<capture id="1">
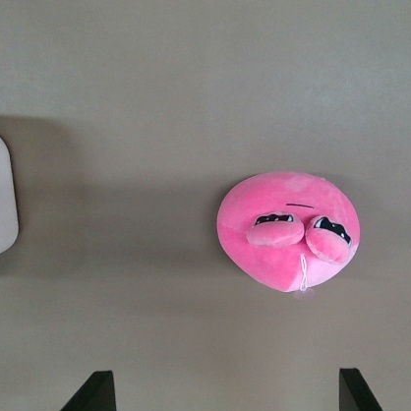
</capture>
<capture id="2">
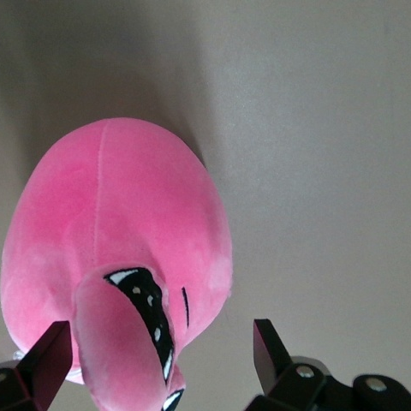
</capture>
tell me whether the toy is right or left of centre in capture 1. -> right
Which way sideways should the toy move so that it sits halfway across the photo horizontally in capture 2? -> right
